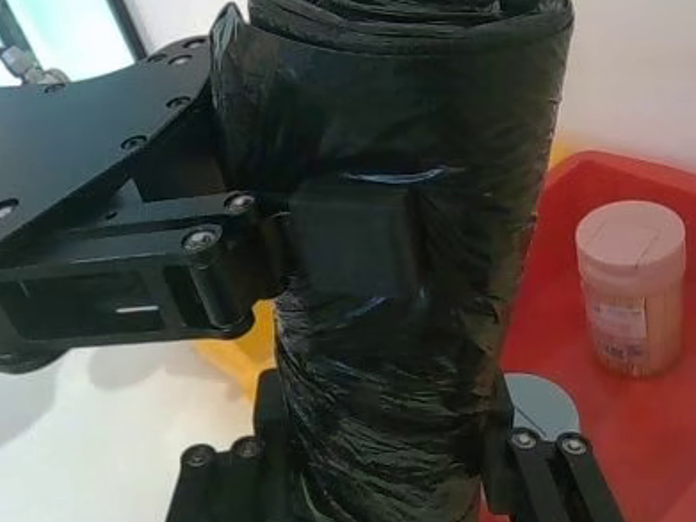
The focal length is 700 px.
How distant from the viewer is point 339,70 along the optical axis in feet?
0.319

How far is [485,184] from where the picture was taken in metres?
0.109

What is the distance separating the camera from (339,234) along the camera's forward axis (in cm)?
11.2

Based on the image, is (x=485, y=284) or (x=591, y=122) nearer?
(x=485, y=284)

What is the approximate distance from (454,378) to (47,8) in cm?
122.3

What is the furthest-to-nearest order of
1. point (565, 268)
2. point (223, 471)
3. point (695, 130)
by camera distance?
point (565, 268) → point (695, 130) → point (223, 471)

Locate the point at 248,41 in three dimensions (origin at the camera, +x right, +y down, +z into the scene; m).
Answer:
(-0.015, -0.033, 0.105)

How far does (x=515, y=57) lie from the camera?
0.098 meters

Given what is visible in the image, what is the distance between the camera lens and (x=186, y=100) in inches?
5.12

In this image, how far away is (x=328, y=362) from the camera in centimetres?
14.0

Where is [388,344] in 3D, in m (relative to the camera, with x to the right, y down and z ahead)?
(0.008, 0.016, 0.132)

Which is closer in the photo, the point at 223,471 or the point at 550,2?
the point at 550,2

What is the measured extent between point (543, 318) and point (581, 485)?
10.99 inches

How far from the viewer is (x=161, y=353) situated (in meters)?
0.487

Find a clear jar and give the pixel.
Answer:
[631,284]

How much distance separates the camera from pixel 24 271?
10.3cm

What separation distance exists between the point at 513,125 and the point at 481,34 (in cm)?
1.4

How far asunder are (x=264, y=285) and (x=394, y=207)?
31 millimetres
